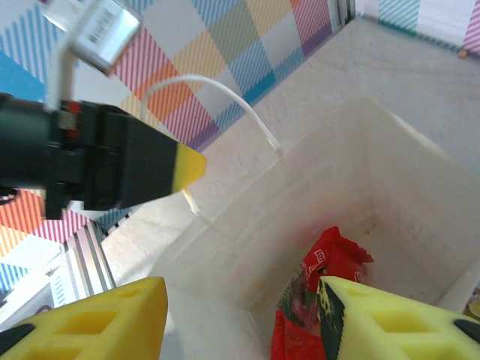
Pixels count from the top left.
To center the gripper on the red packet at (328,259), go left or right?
right
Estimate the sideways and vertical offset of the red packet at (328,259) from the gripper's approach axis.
9.1 cm right, 13.0 cm down
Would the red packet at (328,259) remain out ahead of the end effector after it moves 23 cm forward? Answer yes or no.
no
